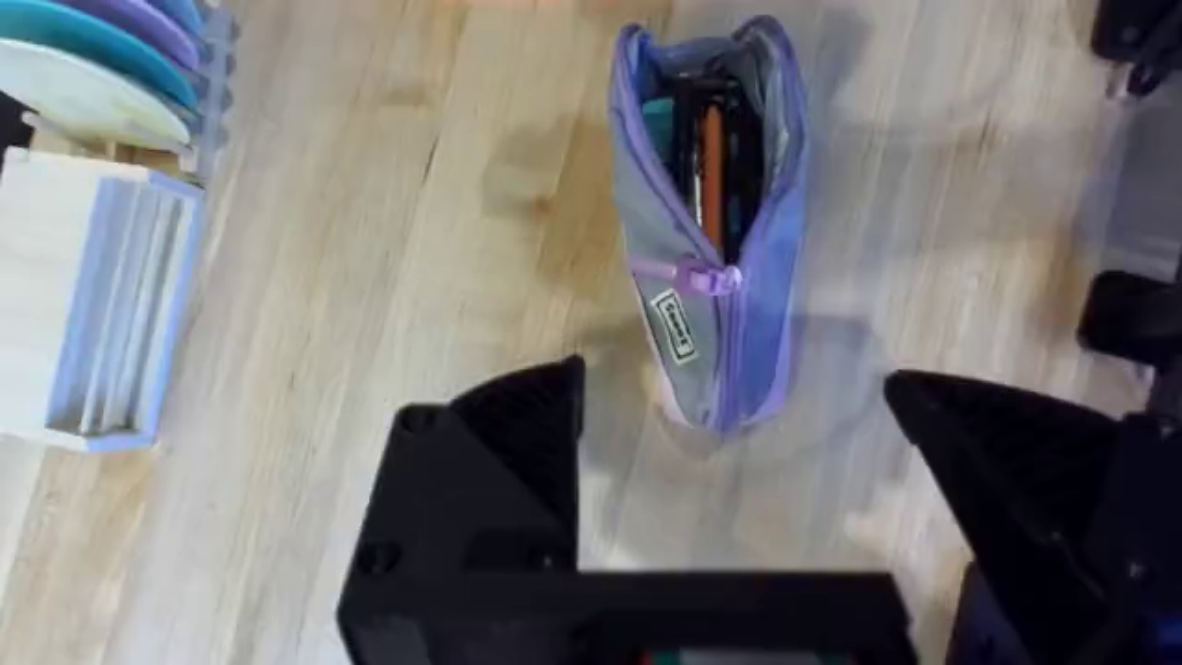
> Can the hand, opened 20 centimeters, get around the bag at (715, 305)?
Yep
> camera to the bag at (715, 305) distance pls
Approx. 33.0 centimeters
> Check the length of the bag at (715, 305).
Approx. 22.2 centimeters
